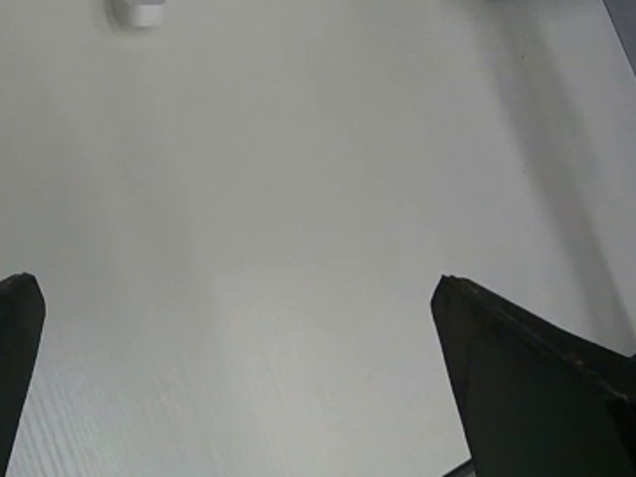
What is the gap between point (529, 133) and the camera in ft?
2.146

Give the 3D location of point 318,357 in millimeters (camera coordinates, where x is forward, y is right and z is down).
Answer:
(471, 0, 80)

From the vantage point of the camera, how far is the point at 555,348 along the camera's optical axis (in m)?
0.105

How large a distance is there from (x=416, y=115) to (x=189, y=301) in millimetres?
260

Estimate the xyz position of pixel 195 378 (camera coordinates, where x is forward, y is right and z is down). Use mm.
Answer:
(418, -75, 85)

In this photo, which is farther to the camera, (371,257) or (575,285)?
(575,285)

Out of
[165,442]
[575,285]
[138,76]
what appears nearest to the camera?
[165,442]

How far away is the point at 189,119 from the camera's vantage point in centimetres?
45.6

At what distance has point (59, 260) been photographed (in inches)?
15.22

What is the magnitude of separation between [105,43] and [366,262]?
23.9cm

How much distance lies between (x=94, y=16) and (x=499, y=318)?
392 millimetres

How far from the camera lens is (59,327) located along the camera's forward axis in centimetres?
37.9

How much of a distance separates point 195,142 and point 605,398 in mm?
395

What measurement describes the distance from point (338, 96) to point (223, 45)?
101mm

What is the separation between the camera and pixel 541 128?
0.666m

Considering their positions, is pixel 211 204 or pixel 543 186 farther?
pixel 543 186

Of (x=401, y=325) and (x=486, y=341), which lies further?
(x=401, y=325)

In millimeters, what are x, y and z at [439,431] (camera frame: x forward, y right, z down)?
(514, 86, 139)

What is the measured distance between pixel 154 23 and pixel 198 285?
0.173 metres

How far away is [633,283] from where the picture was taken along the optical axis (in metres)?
0.688

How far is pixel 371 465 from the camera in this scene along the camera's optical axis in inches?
18.71

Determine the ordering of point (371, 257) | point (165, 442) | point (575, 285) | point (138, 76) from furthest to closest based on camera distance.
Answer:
point (575, 285)
point (371, 257)
point (138, 76)
point (165, 442)

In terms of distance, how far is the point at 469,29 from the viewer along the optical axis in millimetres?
642
